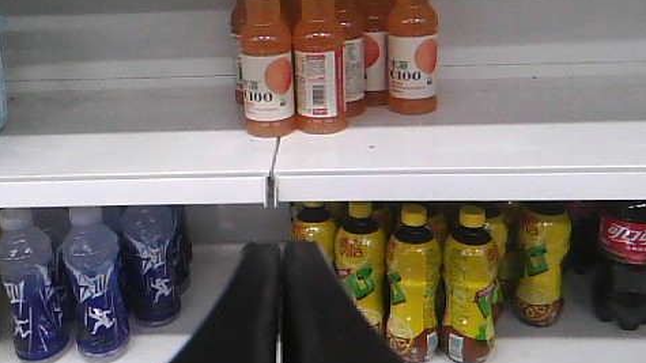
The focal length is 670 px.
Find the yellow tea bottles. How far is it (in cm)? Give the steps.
Pixel: (416, 279)
Endpoints: (387, 283), (439, 284)
Size in the image = sqrt((439 - 387)^2 + (284 - 283)^2) = 52 px
Physical size: about 6.3 cm
Depth = focal length * physical size / size in the image = 670 * 6.3 / 52 = 81.2 cm
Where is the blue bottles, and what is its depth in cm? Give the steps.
Pixel: (90, 287)
Endpoints: (71, 286), (120, 280)
Size in the image = sqrt((120 - 71)^2 + (286 - 280)^2) = 49 px
Physical size: about 6.1 cm
Depth = focal length * physical size / size in the image = 670 * 6.1 / 49 = 83.4 cm
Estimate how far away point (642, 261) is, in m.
0.866
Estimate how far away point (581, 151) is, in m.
0.738
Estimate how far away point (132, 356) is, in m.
0.915
